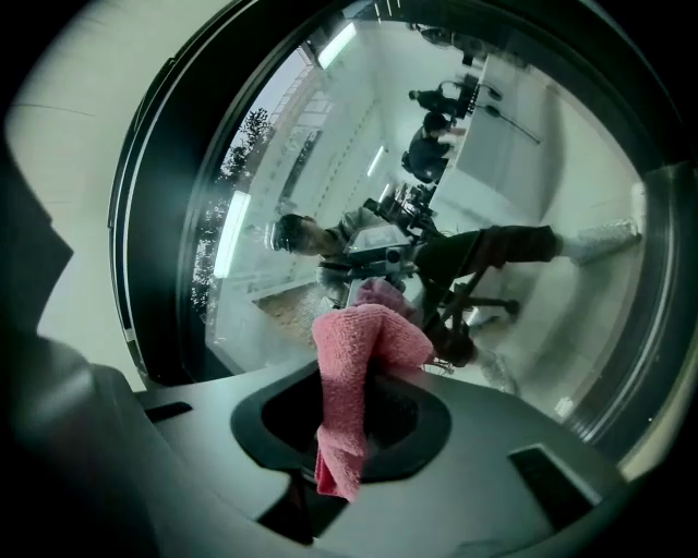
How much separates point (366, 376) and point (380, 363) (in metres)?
0.012

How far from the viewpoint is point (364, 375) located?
3.20 inches

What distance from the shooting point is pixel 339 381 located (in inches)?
3.04

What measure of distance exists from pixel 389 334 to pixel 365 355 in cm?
1.9

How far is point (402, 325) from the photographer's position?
9.3 cm

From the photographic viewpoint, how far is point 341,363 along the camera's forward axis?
0.261 feet

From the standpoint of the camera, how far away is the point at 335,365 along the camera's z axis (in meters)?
0.080

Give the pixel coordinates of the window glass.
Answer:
(326, 184)

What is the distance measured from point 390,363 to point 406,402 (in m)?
0.032

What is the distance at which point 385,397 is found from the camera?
0.069 m

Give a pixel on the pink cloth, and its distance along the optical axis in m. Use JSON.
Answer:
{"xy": [357, 366], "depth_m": 0.080}

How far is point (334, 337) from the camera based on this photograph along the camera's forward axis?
84 mm

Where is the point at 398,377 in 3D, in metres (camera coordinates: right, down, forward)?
(0.024, 0.049, 0.071)

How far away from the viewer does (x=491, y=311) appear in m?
0.724

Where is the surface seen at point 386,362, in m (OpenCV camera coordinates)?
(0.023, 0.051, 0.091)
